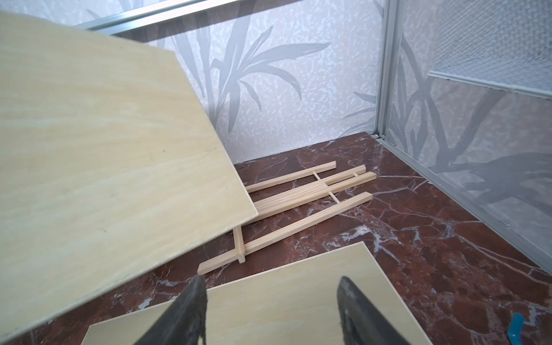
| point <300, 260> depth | 31 centimeters |
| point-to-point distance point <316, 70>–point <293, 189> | 33 centimeters |
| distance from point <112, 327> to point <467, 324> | 48 centimeters |
